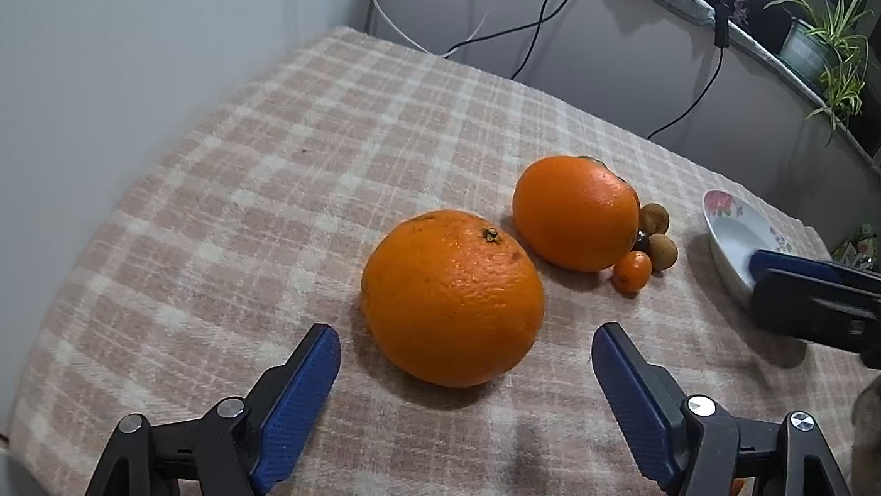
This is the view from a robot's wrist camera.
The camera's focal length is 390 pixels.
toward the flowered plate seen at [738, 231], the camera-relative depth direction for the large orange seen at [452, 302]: farther
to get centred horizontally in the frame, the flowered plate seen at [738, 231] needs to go left.
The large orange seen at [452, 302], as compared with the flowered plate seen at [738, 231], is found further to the left in the image.
